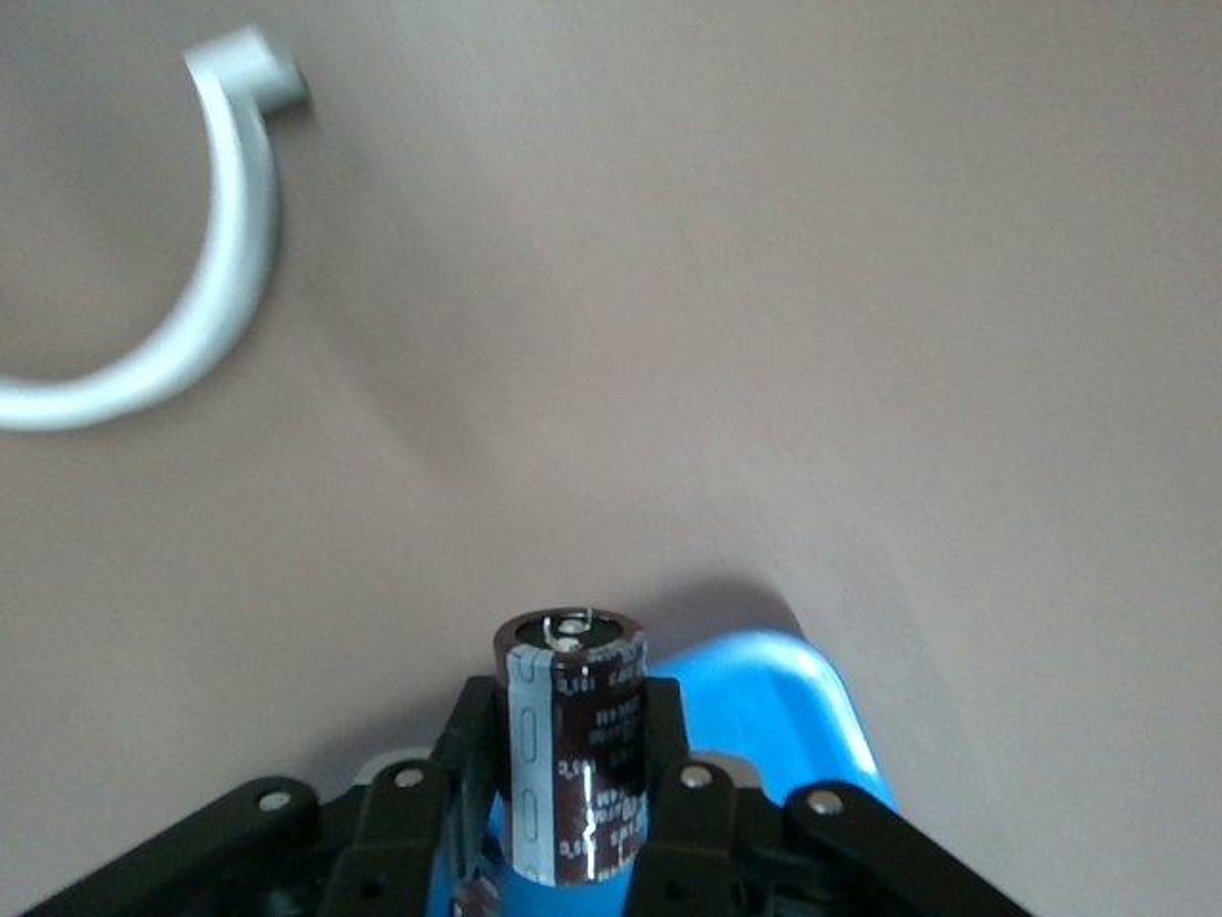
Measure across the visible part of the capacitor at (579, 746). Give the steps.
True size ≈ 2.6 cm
Edges: (503, 746), (642, 746)
Size in the image = 642 − 503 = 139 px
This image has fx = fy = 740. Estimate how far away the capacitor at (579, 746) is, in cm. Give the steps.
Distance = focal length × true size ÷ size in the image = 740 × 2.6 ÷ 139 = 13.8 cm
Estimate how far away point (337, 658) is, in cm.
29.6
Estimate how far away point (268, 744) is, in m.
0.303
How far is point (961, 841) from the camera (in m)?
0.330
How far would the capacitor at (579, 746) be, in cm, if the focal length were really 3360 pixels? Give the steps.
Distance = focal length × true size ÷ size in the image = 3360 × 2.6 ÷ 139 = 62.8 cm
